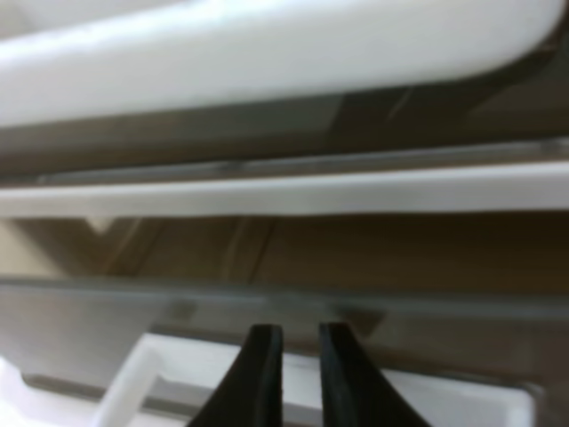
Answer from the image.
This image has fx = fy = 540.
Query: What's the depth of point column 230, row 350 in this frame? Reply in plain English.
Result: Around 0.153 m.
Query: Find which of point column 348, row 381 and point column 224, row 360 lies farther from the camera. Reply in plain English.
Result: Point column 224, row 360 lies farther out.
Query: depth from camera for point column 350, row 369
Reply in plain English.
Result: 0.094 m or so.
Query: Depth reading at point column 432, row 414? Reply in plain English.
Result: Maybe 0.132 m.
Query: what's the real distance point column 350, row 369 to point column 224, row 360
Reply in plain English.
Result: approx 0.072 m
